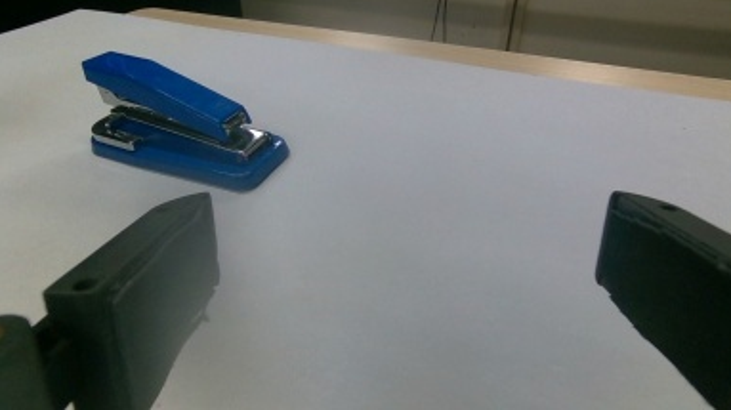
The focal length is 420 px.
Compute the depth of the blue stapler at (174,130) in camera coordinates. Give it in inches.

~10.0 in

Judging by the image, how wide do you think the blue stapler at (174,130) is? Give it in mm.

~57 mm

